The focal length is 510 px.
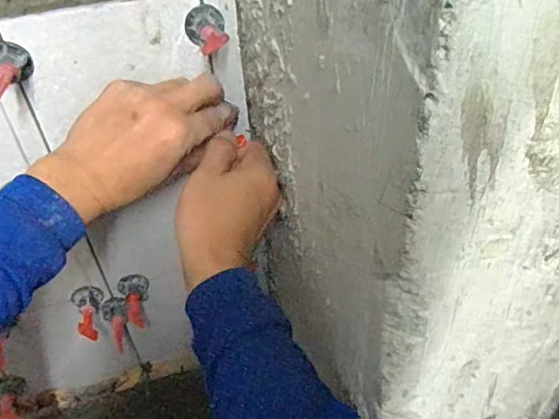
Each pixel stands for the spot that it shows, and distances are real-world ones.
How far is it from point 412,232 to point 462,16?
3.07 inches

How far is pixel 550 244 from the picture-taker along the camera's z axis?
0.706ft

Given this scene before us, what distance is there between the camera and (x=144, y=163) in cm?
37.4

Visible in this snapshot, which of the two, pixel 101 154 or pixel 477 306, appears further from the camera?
pixel 101 154

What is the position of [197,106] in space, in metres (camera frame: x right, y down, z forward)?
(-0.064, -0.081, 0.396)

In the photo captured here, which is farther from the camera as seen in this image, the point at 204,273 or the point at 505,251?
the point at 204,273

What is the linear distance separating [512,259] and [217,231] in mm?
199

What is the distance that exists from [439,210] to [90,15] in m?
0.32

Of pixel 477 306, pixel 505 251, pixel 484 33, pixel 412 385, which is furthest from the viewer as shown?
pixel 412 385

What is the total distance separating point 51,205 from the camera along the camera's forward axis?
34.0cm

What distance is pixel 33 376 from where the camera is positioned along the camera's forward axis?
62.4 cm

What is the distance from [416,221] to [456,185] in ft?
0.06

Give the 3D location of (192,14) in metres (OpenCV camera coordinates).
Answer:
(-0.069, -0.154, 0.401)

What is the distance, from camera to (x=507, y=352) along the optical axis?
26.8 cm

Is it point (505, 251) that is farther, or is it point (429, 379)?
point (429, 379)

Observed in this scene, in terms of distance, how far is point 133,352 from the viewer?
2.148 feet

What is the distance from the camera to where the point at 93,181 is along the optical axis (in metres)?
0.37

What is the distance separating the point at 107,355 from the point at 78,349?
0.127ft

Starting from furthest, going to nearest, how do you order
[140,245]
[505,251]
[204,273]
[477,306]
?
1. [140,245]
2. [204,273]
3. [477,306]
4. [505,251]

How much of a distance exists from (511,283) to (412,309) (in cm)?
4.6

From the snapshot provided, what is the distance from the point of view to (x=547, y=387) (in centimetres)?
31.5

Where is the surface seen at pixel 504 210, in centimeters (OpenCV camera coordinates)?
(8.4, 0.1, 19.1)

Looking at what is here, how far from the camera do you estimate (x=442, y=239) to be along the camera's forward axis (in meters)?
0.19
